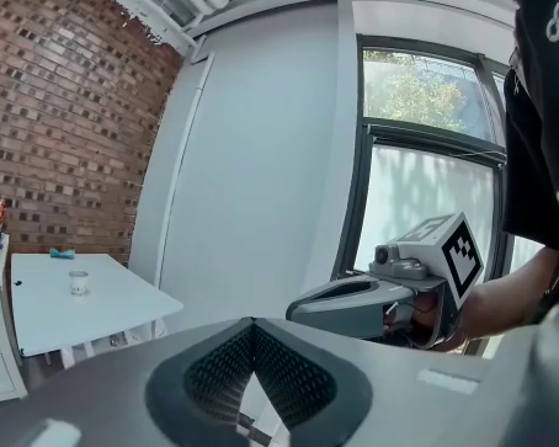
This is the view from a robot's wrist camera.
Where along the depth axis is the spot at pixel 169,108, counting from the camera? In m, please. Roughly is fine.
Approximately 1.20 m.
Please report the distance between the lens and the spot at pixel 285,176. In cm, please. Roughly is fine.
That's 86 cm.
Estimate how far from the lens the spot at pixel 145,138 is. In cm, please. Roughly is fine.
113 cm.
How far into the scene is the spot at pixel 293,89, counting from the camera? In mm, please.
Roughly 893 mm from the viewpoint.
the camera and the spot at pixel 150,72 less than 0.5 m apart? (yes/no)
No
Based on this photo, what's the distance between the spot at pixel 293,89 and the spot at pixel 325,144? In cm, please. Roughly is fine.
Straight line: 39 cm.
